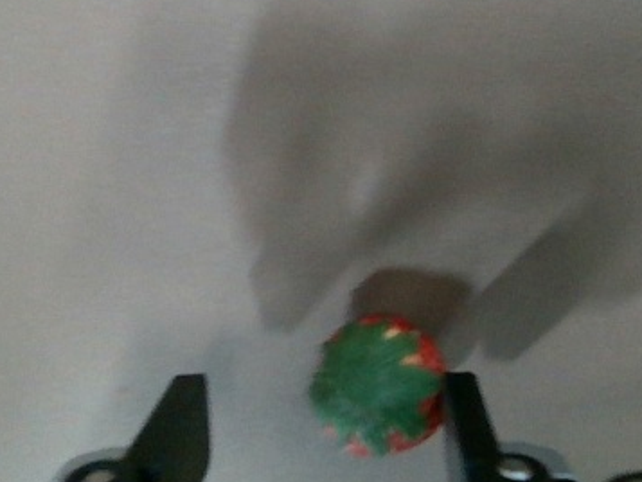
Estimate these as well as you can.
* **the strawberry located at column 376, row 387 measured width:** 2.9 centimeters.
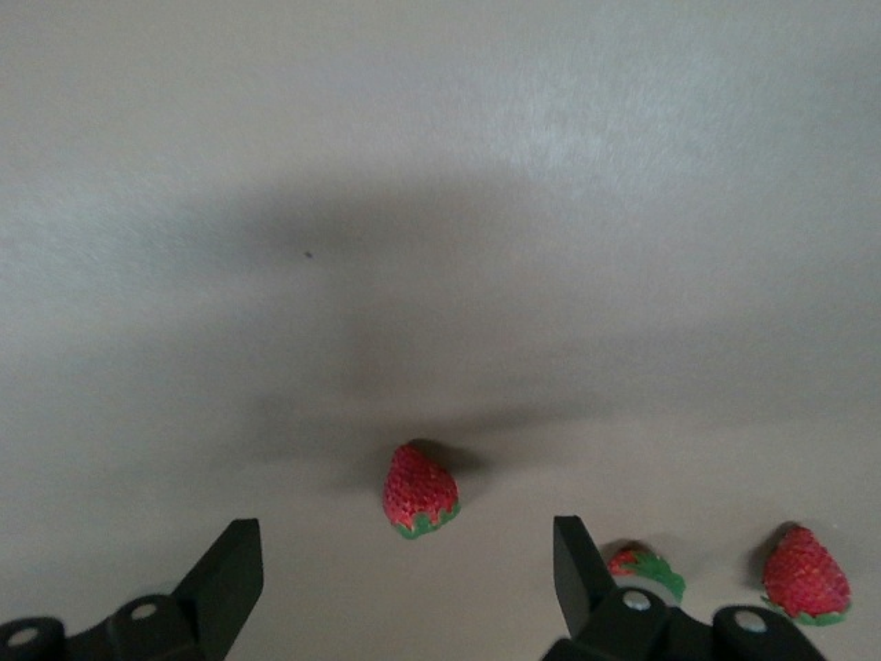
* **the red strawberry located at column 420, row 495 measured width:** 3.2 centimeters.
